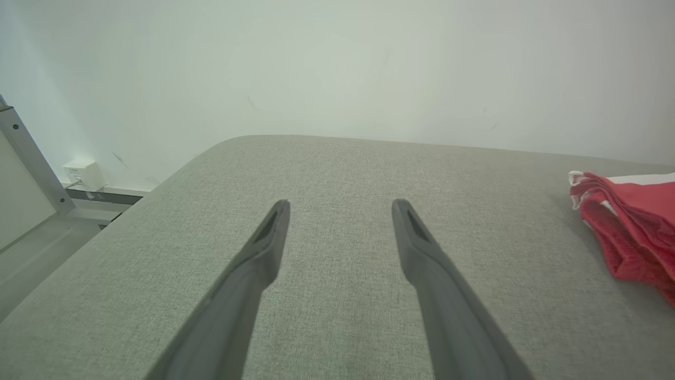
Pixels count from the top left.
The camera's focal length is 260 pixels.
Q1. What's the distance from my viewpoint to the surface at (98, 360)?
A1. 16.7 centimeters.

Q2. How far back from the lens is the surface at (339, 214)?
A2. 28.1 centimeters.

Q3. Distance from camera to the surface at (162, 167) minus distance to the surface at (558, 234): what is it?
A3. 51.5 centimeters.

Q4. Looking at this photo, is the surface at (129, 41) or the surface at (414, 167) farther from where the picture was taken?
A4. The surface at (129, 41).

